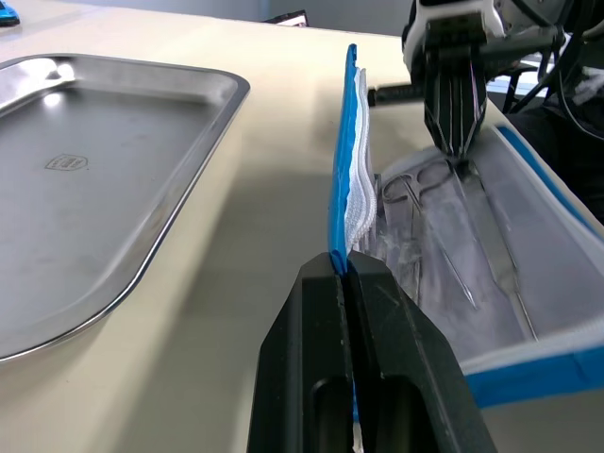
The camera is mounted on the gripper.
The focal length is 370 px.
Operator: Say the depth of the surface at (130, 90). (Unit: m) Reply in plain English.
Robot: The depth of the surface at (130, 90) is 0.339 meters.
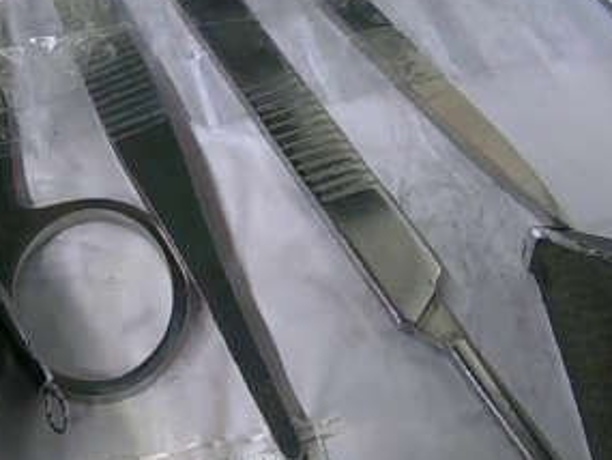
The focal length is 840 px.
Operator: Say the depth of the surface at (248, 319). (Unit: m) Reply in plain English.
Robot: The depth of the surface at (248, 319) is 0.104 meters.
